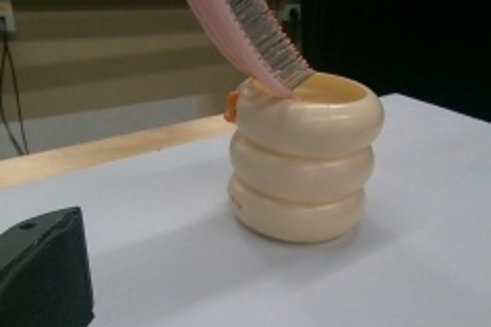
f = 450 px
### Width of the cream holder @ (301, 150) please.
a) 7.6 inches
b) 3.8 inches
b

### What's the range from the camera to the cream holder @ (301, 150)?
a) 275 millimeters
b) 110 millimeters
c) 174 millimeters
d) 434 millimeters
a

